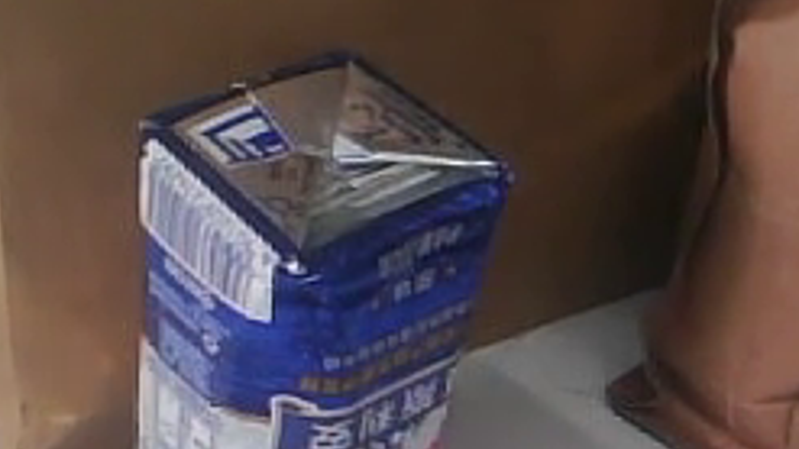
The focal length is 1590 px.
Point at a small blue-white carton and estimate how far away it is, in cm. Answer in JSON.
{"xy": [312, 356], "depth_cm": 24.6}
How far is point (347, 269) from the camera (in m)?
0.237
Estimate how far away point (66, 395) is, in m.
0.311
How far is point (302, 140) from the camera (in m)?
0.252
